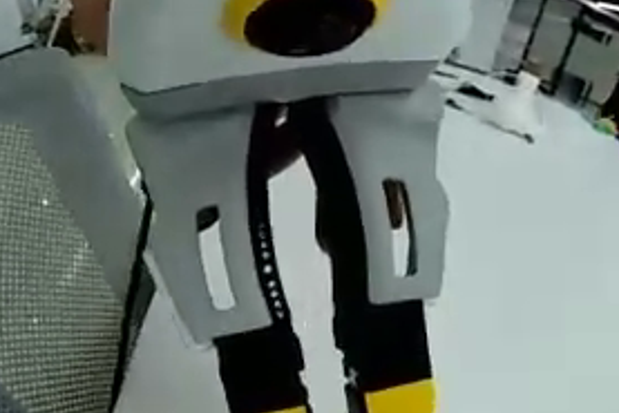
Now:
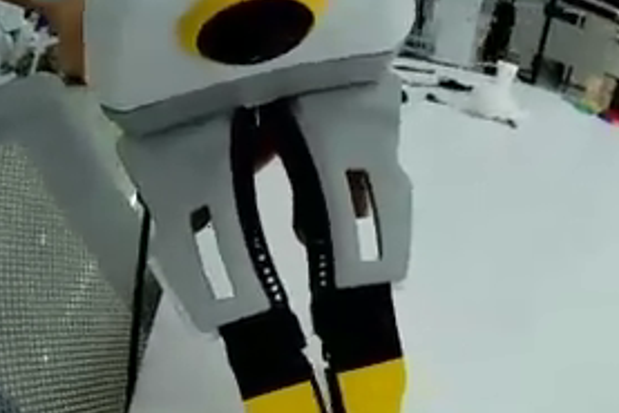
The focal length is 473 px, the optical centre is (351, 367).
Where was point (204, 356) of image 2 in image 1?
[196, 366]
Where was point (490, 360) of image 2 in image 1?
[487, 393]
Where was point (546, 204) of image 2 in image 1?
[557, 228]
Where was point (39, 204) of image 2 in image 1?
[36, 186]
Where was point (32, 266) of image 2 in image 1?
[24, 253]
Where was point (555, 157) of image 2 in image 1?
[569, 178]
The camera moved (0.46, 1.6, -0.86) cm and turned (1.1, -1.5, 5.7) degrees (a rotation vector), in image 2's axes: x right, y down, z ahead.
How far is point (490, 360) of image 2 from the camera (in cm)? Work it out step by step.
Match in image 1: (487, 393)
Lens distortion: small
Corrected for the turn = (487, 393) rotated by (-1.1, 1.5, -5.7) degrees = (503, 388)
Disparity in y = 388 - 360 = 28 px
Pixels from centre = 388 - 367 = 21 px
Depth = (focal length × move down - pixels from centre × move ahead) / disparity = (473 × 1.6 - 21 × (-0.86)) / 28 = (756.8 - (-18.06)) / 28 = 774.86 / 28 = 27.7 cm
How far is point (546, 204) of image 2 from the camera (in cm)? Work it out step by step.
Match in image 1: (557, 228)
Lens distortion: too large to triangulate
Depth ≈ 47.8 cm
